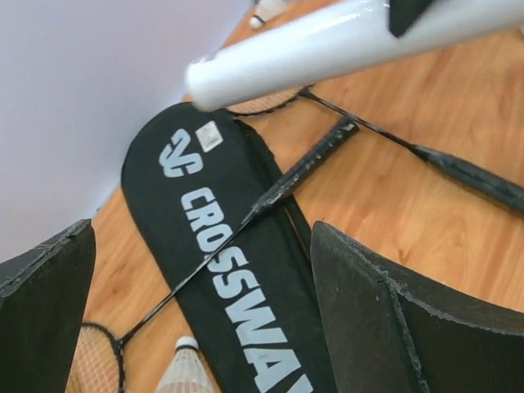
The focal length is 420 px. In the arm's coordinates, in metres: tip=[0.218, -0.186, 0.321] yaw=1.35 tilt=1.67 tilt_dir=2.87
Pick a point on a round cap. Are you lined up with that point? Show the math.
Round cap: pixel (185, 341)
Where the gripper would land, going straight down: below the image
Error right in the image ≈ -0.183 m
Error up in the image ≈ 0.109 m
Image right, in the arm's axes = (cos(yaw), sin(yaw)) = (cos(1.35), sin(1.35)) = (0.219, 0.976)
Image up, in the arm's axes = (-sin(yaw), cos(yaw)) = (-0.976, 0.219)
Move = error right · image right + error up · image up = -0.183 · (0.219, 0.976) + 0.109 · (-0.976, 0.219) = (-0.146, -0.155) m
Target = tip + move = (0.218, -0.186) + (-0.146, -0.155) = (0.072, -0.341) m
Distance to move = √((-0.146)² + (-0.155)²) = 0.213 m
Lined up (within 0.02 m)? 0.213 ≥ 0.02, so no
